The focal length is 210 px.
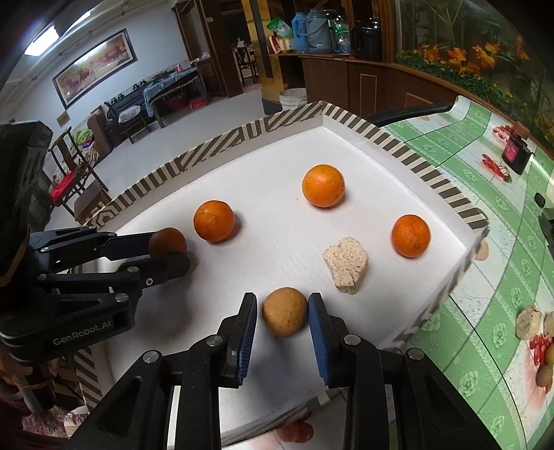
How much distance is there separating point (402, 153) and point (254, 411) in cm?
23.3

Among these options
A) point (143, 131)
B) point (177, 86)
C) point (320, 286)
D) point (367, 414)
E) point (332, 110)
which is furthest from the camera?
point (143, 131)

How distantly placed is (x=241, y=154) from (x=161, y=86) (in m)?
3.561

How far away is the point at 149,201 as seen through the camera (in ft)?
0.634

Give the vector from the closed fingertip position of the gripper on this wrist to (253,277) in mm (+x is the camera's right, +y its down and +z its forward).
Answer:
(-19, -15, 18)

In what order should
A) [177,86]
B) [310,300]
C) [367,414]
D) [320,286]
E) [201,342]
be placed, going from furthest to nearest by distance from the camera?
[177,86]
[320,286]
[310,300]
[201,342]
[367,414]

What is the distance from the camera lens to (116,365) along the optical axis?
11.7cm

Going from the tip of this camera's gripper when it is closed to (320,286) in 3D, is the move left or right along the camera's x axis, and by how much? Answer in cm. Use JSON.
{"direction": "right", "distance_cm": 2.6}

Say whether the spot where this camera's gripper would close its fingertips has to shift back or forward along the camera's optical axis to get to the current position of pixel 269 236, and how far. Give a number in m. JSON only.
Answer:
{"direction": "forward", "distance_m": 0.034}

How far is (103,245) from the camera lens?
0.399 ft

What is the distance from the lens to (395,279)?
5.20 inches

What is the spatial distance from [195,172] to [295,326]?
179 mm

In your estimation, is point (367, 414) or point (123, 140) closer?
point (367, 414)

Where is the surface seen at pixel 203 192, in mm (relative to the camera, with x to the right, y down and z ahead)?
(-75, -53, 198)

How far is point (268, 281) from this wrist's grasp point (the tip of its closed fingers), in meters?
0.021

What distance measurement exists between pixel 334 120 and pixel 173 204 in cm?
20.2

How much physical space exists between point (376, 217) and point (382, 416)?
0.149 meters

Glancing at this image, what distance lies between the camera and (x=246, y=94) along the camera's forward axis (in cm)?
277.4

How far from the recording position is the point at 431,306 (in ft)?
0.315

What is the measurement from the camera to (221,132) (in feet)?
6.619

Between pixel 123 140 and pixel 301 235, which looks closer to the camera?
pixel 301 235

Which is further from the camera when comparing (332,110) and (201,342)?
(332,110)

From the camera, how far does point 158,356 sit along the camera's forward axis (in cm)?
6.5

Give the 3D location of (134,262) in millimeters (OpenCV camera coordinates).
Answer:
(-89, 10, 110)

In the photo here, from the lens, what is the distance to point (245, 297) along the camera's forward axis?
0.378ft

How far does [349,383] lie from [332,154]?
8.20 inches

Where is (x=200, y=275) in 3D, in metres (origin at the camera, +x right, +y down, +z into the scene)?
(-0.059, 0.022, 0.153)
